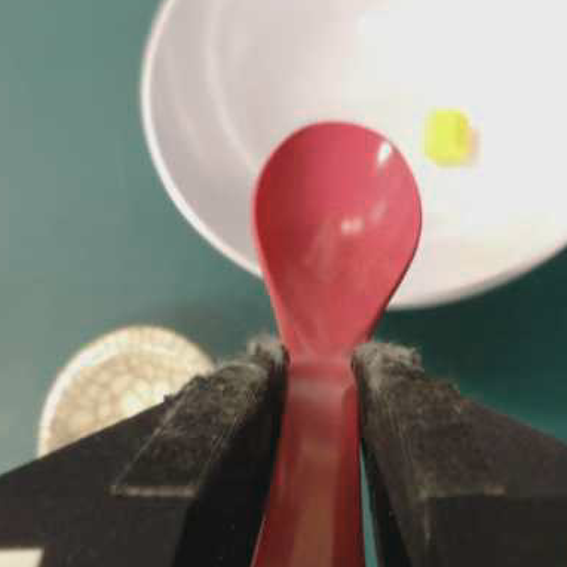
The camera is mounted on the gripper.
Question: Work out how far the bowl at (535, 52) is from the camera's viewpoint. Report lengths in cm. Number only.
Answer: 33.7

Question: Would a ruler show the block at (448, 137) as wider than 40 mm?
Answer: no

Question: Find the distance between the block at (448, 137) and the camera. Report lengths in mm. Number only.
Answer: 340

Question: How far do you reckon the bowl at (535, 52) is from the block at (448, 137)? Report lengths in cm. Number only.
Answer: 4.2

